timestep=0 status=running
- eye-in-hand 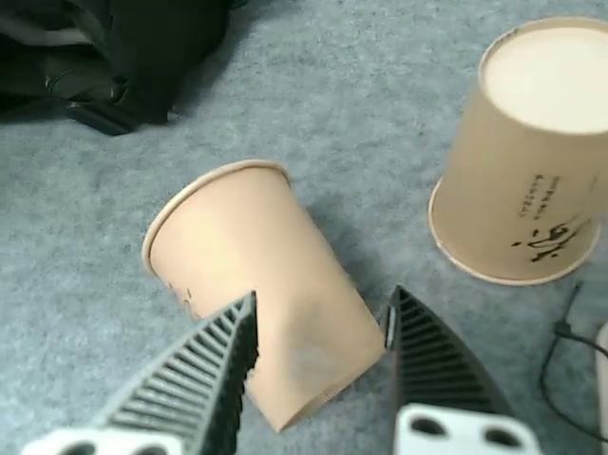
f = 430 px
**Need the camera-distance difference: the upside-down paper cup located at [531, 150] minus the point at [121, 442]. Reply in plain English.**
The depth offset of the upside-down paper cup located at [531, 150] relative to the point at [121, 442] is 6.5 centimeters.

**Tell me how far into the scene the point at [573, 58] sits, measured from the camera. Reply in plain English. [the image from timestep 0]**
The point at [573, 58] appears at a camera distance of 14.0 centimeters.

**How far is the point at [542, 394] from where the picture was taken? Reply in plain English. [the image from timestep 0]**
The camera is separated from the point at [542, 394] by 17.4 centimeters.

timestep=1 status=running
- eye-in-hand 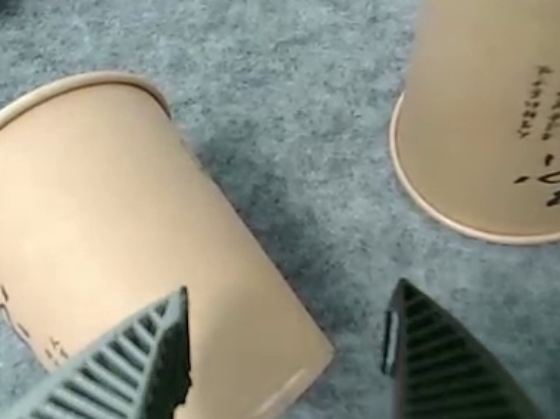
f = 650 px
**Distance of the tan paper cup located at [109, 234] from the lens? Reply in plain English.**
The tan paper cup located at [109, 234] has a depth from the camera of 14.7 centimeters.

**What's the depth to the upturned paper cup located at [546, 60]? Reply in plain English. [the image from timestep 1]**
In camera coordinates, the upturned paper cup located at [546, 60] has a depth of 13.6 centimeters.

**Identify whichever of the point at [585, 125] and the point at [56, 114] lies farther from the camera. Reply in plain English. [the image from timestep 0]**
Of the pair the point at [585, 125] and the point at [56, 114], the one farther out is the point at [56, 114].

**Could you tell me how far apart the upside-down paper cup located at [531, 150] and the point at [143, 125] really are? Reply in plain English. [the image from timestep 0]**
The segment joining the upside-down paper cup located at [531, 150] and the point at [143, 125] has a length of 25.8 centimeters.

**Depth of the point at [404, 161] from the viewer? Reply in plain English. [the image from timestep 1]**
The camera is separated from the point at [404, 161] by 20.6 centimeters.

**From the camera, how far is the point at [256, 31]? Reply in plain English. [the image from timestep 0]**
The point at [256, 31] is at a depth of 33.4 centimeters.

